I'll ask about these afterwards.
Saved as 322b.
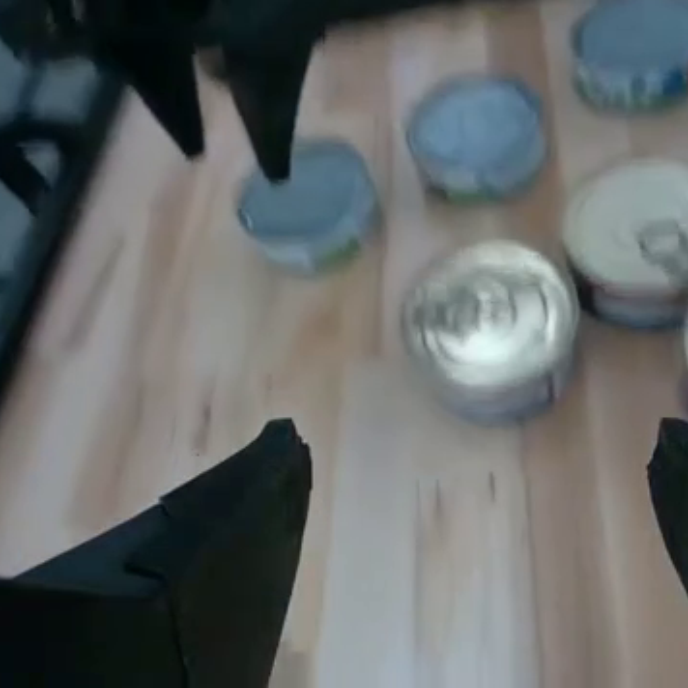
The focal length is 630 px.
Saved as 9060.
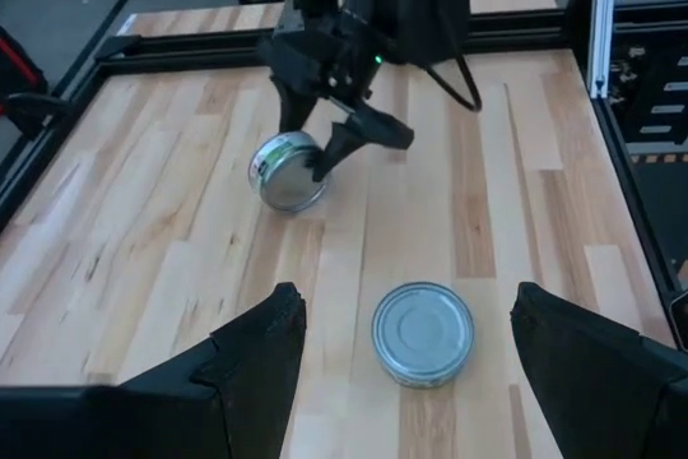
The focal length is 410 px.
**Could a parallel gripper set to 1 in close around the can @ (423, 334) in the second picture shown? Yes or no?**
no

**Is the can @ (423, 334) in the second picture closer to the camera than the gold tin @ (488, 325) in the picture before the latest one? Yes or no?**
no

